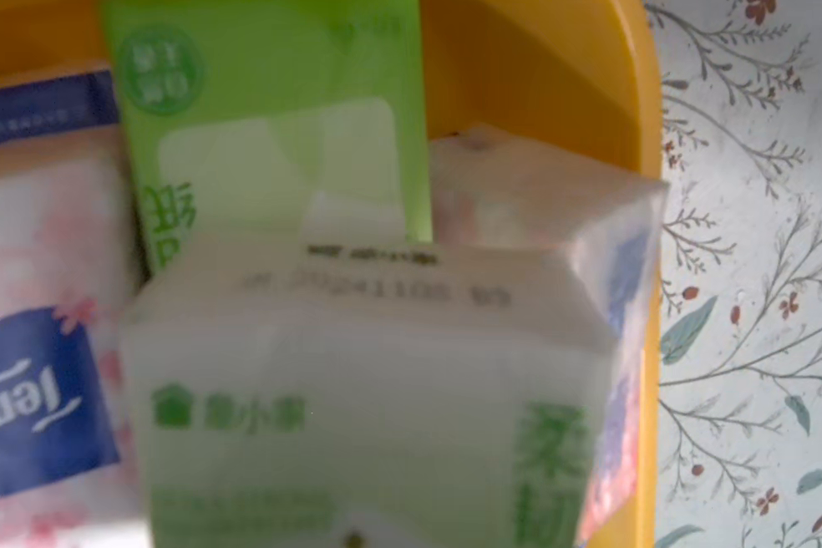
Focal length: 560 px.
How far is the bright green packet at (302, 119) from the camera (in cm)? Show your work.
Actual size ≈ 4.8 cm
Opposite edges: (125, 134), (424, 110)
Size in pixels = sqrt((424 - 125)^2 + (134 - 110)^2) = 300 px
Distance = focal length * actual size / size in pixels = 560 * 4.8 / 300 = 9.0 cm
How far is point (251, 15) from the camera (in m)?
0.084
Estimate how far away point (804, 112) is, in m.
0.218
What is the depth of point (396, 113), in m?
0.094
